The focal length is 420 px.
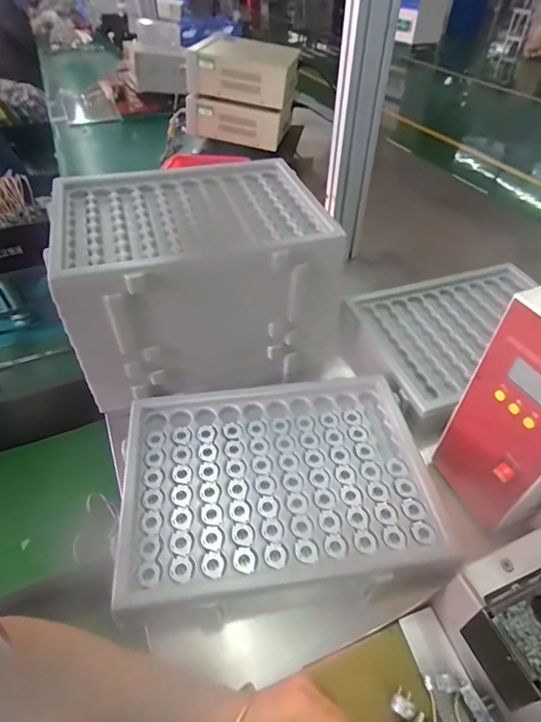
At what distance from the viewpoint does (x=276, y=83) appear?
127.9 cm

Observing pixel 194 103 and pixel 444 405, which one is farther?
pixel 194 103

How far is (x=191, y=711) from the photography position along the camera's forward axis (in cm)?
35.9

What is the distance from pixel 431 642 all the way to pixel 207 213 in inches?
24.83

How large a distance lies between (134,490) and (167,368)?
197 millimetres

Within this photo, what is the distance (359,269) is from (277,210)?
17.58 inches

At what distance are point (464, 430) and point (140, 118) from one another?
2092 mm

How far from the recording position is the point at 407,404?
651 millimetres

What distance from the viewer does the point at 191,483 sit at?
0.552 metres

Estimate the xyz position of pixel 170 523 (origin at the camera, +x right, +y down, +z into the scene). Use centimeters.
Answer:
(-12.2, 19.8, 51.2)

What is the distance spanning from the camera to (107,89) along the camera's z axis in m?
2.386

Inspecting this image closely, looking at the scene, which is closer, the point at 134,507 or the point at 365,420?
the point at 134,507

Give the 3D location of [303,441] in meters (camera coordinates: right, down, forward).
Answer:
(0.046, 0.114, 0.599)

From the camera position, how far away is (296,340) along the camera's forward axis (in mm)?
717

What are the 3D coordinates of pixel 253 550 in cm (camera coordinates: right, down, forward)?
(-2.0, 22.2, 49.2)

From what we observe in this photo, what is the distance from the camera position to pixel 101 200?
68.6 cm

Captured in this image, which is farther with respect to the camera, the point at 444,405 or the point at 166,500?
the point at 444,405

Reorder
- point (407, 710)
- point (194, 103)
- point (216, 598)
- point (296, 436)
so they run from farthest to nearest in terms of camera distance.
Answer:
point (194, 103) > point (296, 436) > point (216, 598) > point (407, 710)

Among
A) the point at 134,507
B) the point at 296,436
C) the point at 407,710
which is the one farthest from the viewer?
the point at 296,436

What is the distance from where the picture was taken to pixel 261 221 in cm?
64.3

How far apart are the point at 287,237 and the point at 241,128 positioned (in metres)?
0.963

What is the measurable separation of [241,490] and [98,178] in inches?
22.04

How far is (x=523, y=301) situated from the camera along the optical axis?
1.342 feet
